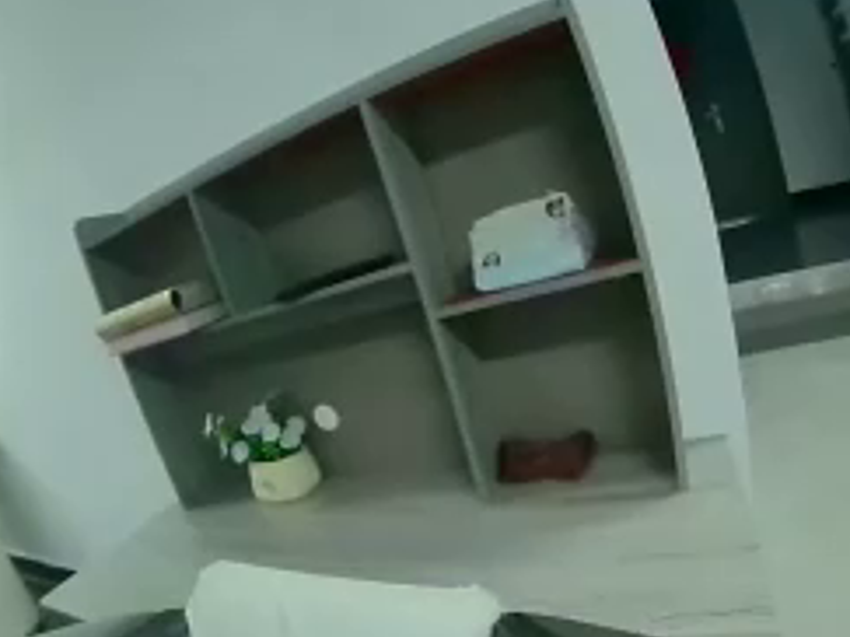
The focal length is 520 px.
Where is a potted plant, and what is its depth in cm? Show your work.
Location: (271, 432)
Edge pixels: (205, 435), (312, 455)
Span in pixels = √((312 - 205)² + (455 - 435)²) = 109 px
Real span ≈ 18.5 cm
Depth = focal length × real span / span in pixels = 520 × 18.5 / 109 = 88.3 cm
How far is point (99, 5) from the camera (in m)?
0.84
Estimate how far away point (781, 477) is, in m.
1.43
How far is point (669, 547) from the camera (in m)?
0.46
